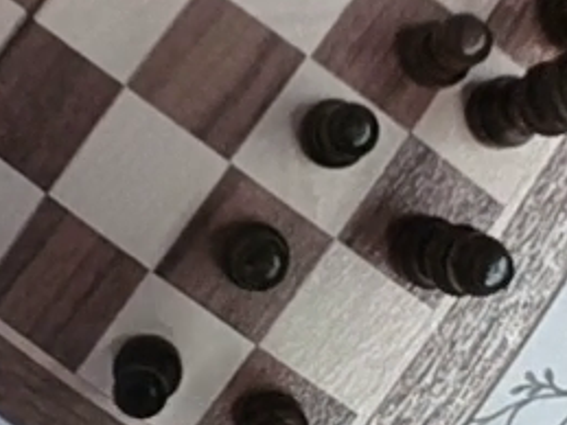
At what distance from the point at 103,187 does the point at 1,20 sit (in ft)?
0.153

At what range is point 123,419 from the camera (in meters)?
0.168

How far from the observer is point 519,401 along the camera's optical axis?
20.4 cm

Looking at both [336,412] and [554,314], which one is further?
[554,314]

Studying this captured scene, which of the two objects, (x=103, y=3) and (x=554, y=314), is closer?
(x=103, y=3)

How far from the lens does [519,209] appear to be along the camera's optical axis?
17.7 centimetres

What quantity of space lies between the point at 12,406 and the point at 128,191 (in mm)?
59

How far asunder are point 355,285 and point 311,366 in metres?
0.022

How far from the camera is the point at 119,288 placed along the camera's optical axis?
0.549 ft

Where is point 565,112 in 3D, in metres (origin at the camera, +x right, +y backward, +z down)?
(0.053, -0.131, -0.018)

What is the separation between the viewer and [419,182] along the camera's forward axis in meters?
0.174

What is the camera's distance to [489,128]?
166 mm

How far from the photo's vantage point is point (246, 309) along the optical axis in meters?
0.171

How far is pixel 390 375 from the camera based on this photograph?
0.175m

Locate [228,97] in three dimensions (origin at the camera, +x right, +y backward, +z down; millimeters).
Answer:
(-12, -169, -26)

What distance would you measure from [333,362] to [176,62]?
0.079 m

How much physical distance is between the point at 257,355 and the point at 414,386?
0.039 meters

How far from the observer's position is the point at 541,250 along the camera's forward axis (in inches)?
7.03

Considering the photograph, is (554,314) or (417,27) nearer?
(417,27)

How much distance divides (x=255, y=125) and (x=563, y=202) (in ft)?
0.260

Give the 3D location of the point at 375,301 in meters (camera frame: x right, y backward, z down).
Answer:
(0.022, -0.174, 0.021)
